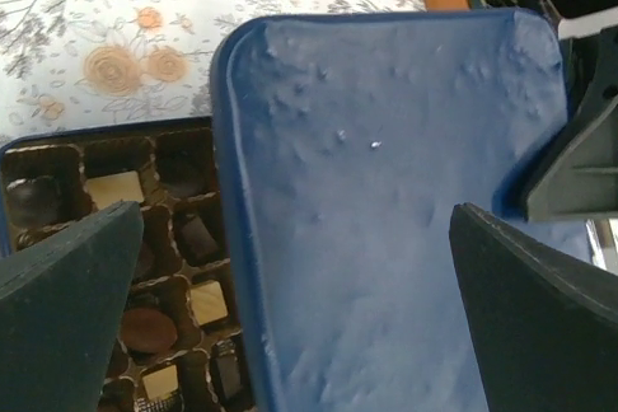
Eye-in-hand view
The distance separating the blue lid from the fingertips is 3.3 inches.
The distance separating the chocolate located at (149, 331) from the fingertips is 8.3 inches.
